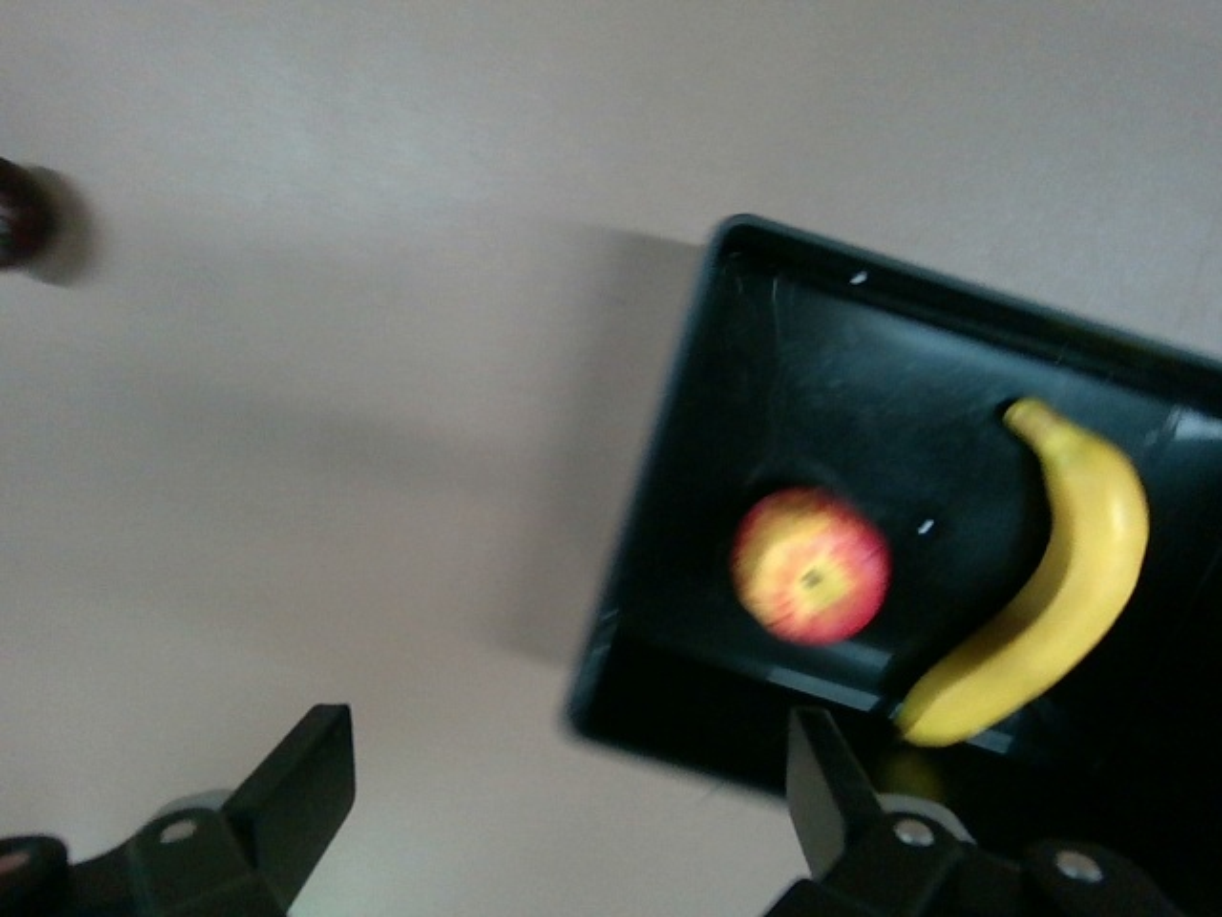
Question: Which would survive longer if the image were gradually cropped from the right: the banana or the streaked red apple?
Answer: The streaked red apple.

Question: After rotating this photo by 360 degrees, is the streaked red apple to the right or left of the banana?
Answer: Left.

